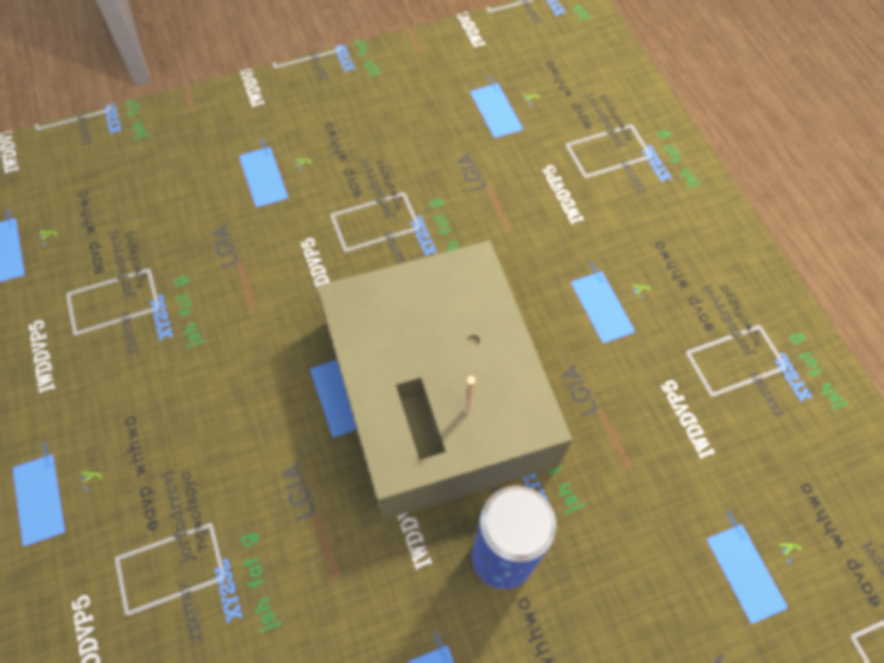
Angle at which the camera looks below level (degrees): 63
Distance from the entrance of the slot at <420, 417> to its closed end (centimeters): 4
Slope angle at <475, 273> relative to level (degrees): 0
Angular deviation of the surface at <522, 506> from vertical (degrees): 90
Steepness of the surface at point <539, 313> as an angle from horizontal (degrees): 0
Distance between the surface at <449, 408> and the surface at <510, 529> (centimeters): 14
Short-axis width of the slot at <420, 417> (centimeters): 2
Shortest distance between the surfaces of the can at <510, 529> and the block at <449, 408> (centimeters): 3
